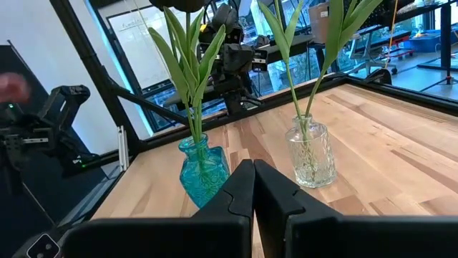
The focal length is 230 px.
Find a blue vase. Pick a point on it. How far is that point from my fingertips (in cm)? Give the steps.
Where the fingertips would meet: pixel (255, 169), depth ≈ 10.9 cm
Blue vase: pixel (204, 175), depth ≈ 33.2 cm
Forward = object depth - fingertip depth = 33.2 - 10.9 = 22.3 cm
Right of the fingertips ≈ -5.1 cm
Down from the fingertips ≈ 4.7 cm
Total distance = √(forward² + right² + down²) = √(22.3² + (-5.1)² + 4.7²) = 23.4 cm
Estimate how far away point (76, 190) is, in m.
2.503
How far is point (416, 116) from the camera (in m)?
0.443
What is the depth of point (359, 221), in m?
0.036
